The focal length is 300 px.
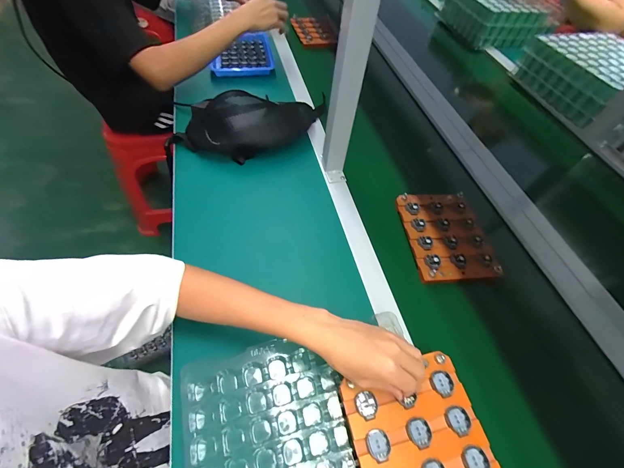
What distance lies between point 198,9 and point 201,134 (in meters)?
0.952

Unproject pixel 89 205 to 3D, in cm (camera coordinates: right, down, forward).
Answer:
(-111.5, -14.5, 148.1)

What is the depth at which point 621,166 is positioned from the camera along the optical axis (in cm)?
76.5

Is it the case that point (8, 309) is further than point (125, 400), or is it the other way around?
point (125, 400)

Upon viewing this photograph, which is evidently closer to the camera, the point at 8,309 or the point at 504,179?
the point at 8,309

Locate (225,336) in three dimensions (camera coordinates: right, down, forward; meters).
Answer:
(-0.124, 0.147, 0.423)

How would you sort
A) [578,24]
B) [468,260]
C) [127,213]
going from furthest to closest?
1. [127,213]
2. [578,24]
3. [468,260]

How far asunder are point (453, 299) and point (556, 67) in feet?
2.471

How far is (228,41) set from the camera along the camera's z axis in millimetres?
739

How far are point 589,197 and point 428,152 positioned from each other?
607mm

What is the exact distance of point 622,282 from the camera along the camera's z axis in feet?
2.661

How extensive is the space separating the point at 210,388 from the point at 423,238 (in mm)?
418

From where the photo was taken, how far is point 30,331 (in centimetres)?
24.6

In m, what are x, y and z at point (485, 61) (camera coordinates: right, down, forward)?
(0.653, -0.649, 1.112)

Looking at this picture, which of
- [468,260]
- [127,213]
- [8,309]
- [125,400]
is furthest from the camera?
[127,213]

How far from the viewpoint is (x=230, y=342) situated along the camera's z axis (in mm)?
416

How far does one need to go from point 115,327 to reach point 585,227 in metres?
1.158

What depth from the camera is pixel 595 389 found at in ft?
1.867

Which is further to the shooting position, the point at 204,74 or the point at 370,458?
the point at 204,74

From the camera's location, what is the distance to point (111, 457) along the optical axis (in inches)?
13.29

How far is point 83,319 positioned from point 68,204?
1.631m

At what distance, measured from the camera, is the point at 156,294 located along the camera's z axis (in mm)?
333

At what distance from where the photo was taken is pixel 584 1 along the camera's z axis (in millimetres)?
962
